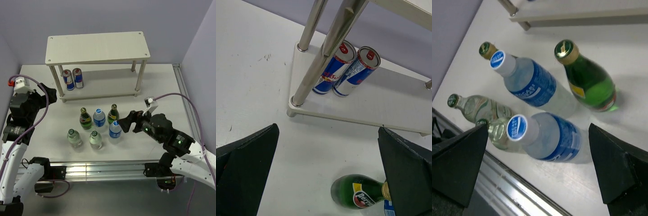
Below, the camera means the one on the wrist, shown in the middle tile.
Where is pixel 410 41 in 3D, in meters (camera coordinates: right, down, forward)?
(0.298, -0.231, 0.589)

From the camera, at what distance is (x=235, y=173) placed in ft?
0.296

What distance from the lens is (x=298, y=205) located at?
0.371 m

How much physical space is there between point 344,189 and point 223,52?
423mm

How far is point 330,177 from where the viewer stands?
0.419 metres

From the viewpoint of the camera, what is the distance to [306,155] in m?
0.418

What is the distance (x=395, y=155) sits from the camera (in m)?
0.104

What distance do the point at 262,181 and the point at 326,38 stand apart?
188mm

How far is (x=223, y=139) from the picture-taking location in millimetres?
369

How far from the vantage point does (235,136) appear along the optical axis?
37.9 cm

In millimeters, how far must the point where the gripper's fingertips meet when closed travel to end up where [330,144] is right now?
312

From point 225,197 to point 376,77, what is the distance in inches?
19.87

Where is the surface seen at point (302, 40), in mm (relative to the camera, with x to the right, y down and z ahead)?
(-53, -169, 444)

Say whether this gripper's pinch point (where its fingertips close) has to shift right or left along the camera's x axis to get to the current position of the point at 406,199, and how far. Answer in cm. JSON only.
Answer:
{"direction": "right", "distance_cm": 4.0}

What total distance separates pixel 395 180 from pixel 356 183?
24.8cm

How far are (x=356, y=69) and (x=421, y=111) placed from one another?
322 mm

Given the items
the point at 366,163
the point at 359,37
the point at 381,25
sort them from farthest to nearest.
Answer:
1. the point at 359,37
2. the point at 381,25
3. the point at 366,163

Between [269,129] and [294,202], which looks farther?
[294,202]

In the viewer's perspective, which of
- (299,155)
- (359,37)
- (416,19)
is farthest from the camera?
(359,37)

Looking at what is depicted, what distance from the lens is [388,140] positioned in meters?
0.119

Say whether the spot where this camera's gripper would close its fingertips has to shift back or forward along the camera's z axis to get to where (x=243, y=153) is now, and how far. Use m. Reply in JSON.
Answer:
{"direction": "back", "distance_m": 0.051}

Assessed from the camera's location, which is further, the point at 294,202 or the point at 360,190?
the point at 294,202

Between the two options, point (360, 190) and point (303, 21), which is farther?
point (303, 21)

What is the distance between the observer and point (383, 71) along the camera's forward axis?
0.548 metres

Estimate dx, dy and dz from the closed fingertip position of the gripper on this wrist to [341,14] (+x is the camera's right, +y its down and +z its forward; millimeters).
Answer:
(17, -126, 51)

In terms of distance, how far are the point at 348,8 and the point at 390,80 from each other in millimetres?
398

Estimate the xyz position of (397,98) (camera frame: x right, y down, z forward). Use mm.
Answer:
(225, -30, 524)
